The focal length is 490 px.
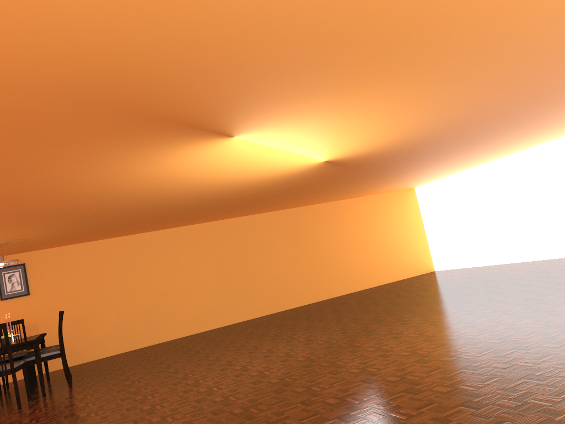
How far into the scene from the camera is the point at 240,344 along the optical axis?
5.58 m

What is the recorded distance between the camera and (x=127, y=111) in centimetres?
247

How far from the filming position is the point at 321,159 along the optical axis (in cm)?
484

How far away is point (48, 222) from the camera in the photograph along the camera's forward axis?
5.06 metres

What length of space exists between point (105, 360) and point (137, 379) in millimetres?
2290

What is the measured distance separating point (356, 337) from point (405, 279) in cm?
522

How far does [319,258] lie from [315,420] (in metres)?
6.38

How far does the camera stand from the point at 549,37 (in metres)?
2.74

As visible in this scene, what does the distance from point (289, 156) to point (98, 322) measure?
449 centimetres

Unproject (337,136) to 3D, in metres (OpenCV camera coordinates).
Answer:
(0.45, -0.62, 3.99)

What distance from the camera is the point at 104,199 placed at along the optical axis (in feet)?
14.8

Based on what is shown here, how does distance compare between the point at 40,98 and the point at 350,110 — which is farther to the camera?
the point at 350,110

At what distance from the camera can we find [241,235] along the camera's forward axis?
8.31m

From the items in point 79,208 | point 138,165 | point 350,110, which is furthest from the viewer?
point 79,208

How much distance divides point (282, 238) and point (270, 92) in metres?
6.06

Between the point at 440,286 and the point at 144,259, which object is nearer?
the point at 440,286

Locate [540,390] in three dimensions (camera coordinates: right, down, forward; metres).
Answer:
(1.17, 0.81, 2.21)

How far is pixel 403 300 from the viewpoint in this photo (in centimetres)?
633

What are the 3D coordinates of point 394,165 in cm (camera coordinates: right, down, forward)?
(143, -60, 625)

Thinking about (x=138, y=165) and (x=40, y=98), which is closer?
(x=40, y=98)

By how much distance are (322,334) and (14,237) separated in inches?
142

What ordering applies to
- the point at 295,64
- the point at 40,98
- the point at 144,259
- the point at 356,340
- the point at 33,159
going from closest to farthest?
1. the point at 40,98
2. the point at 295,64
3. the point at 33,159
4. the point at 356,340
5. the point at 144,259

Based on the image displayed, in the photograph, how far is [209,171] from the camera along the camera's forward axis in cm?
430
